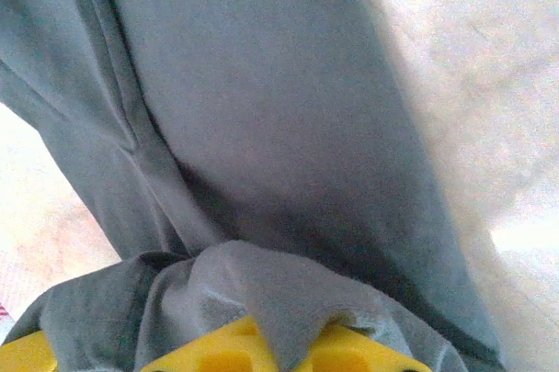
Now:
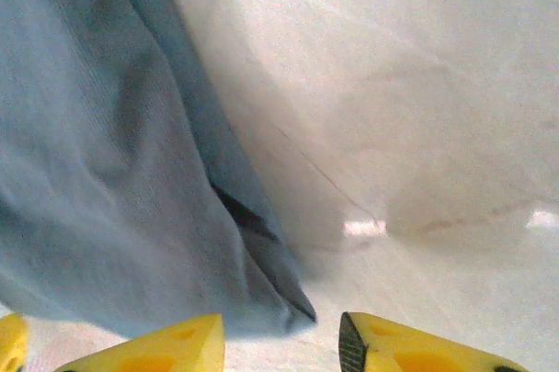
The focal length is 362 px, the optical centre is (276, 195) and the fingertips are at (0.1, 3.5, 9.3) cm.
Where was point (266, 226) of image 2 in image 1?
[499, 356]
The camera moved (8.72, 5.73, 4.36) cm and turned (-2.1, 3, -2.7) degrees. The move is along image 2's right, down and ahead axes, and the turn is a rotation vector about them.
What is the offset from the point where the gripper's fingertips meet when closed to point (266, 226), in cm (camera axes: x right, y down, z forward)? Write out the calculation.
Same point in image 1: (499, 356)
Lens distortion: small
Corrected for the turn = (499, 356) rotated by (2.1, -3, 2.7) degrees = (463, 345)
Disparity in x = 463 - 266 = 197 px
Pixels from centre = 463 - 276 = 187 px
Depth = (focal length * move right - pixels from centre * move ahead) / disparity = (362 * 8.72 - 187 * 4.36) / 197 = (3156.64 - 815.32) / 197 = 2341.32 / 197 = 11.9 cm
Right of the camera = (x - centre x) * depth / focal length = (266 - 276) * 11.9 / 362 = -0.3 cm
Down from the camera = (y - centre y) * depth / focal length = (226 - 195) * 11.9 / 362 = 1.0 cm
Offset = (right, down, depth) - fingertips = (-0.3, 1.0, 11.9) - (0.1, 3.5, 9.3) = (-0.4, -2.5, 2.6) cm
Between the fingers? no
